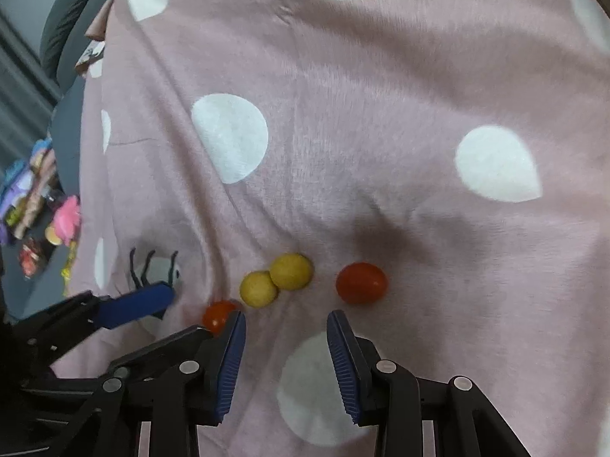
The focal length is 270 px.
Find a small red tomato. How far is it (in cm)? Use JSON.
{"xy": [361, 283], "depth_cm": 14.6}
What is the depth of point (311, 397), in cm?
13.8
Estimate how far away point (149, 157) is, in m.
0.203
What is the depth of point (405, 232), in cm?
13.9
